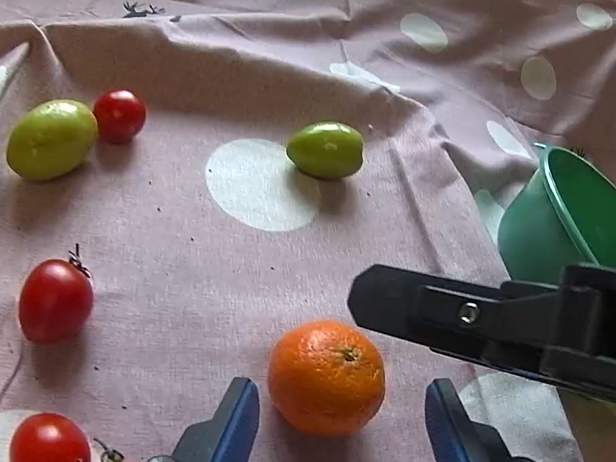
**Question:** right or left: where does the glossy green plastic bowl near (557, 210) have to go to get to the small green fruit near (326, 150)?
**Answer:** Left

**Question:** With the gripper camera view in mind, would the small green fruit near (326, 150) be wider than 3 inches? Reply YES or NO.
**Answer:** NO

